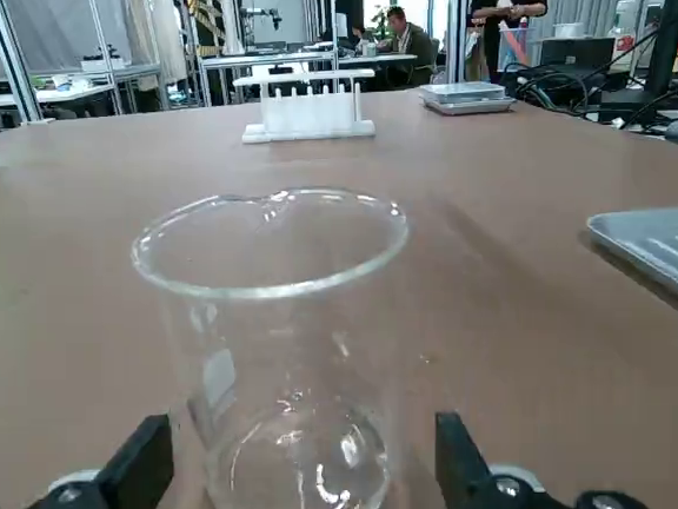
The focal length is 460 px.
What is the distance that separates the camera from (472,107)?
0.866 m

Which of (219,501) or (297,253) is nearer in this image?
(219,501)

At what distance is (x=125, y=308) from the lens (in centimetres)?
28.7

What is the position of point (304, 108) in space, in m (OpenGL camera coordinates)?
(-0.057, 0.238, -0.746)

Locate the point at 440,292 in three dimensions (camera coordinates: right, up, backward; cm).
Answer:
(6.3, -2.4, -28.2)

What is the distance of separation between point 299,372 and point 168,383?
6.4 centimetres

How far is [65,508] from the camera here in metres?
0.091

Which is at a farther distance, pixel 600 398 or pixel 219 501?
pixel 600 398

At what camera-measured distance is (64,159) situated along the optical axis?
738mm

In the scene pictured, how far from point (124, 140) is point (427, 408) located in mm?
857

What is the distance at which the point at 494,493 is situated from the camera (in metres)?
0.095

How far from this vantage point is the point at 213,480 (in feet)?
0.553

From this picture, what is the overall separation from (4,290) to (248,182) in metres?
0.279

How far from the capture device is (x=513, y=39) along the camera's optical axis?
1.160 m

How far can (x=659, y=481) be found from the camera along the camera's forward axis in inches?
6.23

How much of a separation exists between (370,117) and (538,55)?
575 mm

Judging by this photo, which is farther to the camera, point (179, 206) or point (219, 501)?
point (179, 206)
